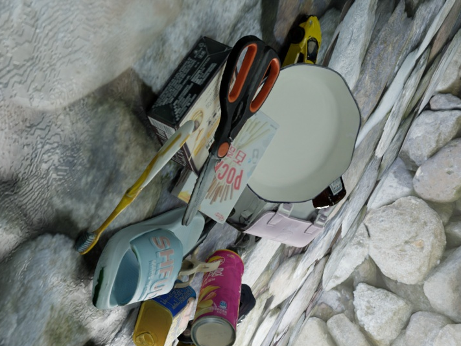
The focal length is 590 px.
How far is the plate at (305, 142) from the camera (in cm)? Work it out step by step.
Edge pixels: (304, 63), (304, 201)
True size across the line of sight ≈ 20.2 cm
Apparent size = 201 - 63 = 138 px
Distance = focal length * true size / apparent size = 590 * 20.2 / 138 = 86.4 cm
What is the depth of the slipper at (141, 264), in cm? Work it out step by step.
Edge pixels: (92, 278), (200, 238)
True size across the line of sight ≈ 14.9 cm
Apparent size = sqrt((200 - 92)^2 + (278 - 238)^2) = 115 px
Distance = focal length * true size / apparent size = 590 * 14.9 / 115 = 76.4 cm
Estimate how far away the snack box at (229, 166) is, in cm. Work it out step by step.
Edge pixels: (261, 111), (199, 211)
True size across the line of sight ≈ 15.7 cm
Apparent size = sqrt((261 - 199)^2 + (211 - 111)^2) = 118 px
Distance = focal length * true size / apparent size = 590 * 15.7 / 118 = 78.5 cm
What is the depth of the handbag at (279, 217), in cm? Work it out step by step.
Edge pixels: (226, 220), (333, 210)
True size across the line of sight ≈ 19.0 cm
Apparent size = sqrt((333 - 226)^2 + (220 - 210)^2) = 107 px
Distance = focal length * true size / apparent size = 590 * 19.0 / 107 = 104.8 cm
